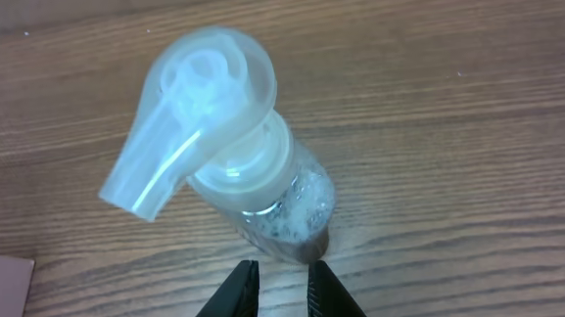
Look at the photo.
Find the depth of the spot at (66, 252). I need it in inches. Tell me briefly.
9.3 inches, roughly.
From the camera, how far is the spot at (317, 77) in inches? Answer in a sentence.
Its depth is about 11.2 inches.
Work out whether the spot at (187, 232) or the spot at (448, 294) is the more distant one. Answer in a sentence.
The spot at (187, 232) is further away.
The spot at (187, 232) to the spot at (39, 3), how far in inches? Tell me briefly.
Just about 11.3 inches.
